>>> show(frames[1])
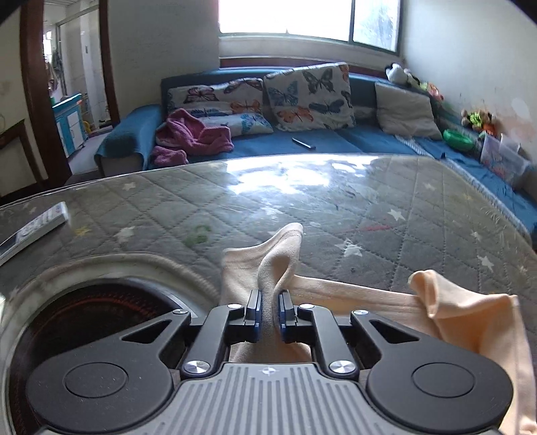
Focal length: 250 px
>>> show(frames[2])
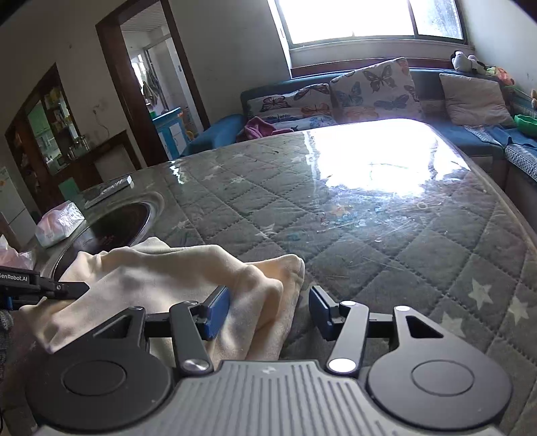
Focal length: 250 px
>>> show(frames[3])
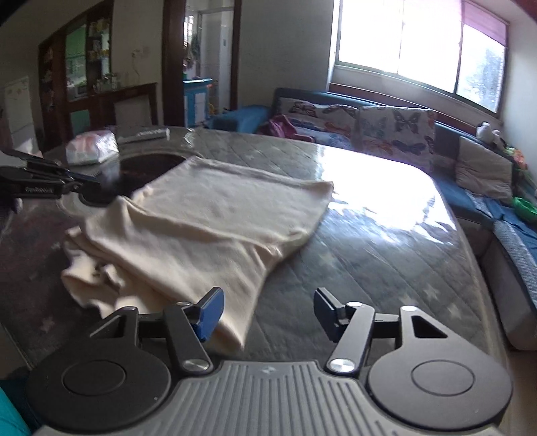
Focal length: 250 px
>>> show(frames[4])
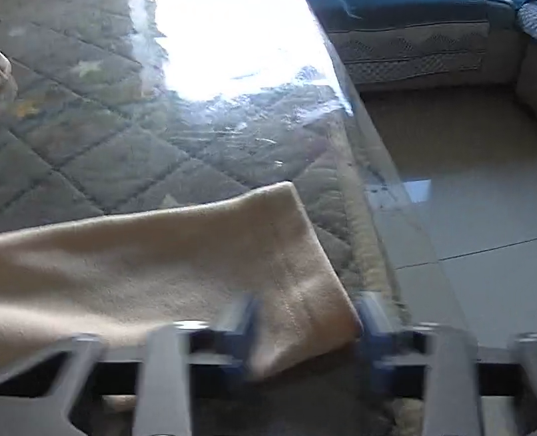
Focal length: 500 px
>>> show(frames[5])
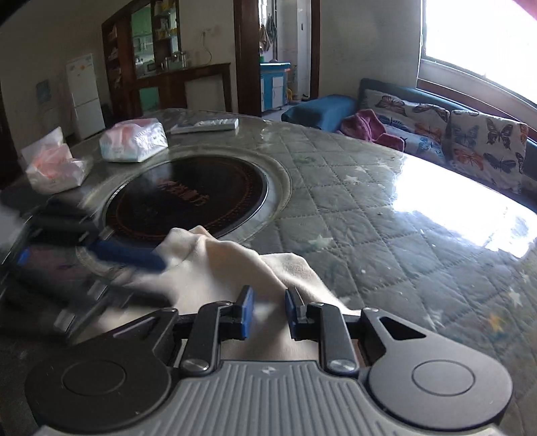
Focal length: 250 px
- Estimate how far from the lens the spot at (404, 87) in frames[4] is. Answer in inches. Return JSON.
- {"estimate_in": 57.3}
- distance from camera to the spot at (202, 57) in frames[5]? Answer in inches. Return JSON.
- {"estimate_in": 85.0}
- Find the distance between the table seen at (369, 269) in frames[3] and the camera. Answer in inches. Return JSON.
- {"estimate_in": 10.3}
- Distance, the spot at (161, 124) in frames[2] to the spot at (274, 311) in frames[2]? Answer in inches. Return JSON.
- {"estimate_in": 129.2}
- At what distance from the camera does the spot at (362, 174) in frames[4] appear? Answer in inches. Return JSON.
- {"estimate_in": 9.0}
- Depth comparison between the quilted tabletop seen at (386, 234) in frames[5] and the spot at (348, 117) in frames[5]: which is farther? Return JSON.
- {"estimate": "spot at (348, 117) in frames[5]"}
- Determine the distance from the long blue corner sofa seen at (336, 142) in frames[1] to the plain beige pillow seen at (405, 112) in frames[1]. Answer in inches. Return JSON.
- {"estimate_in": 33.5}
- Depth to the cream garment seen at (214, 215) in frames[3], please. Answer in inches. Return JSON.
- {"estimate_in": 12.6}
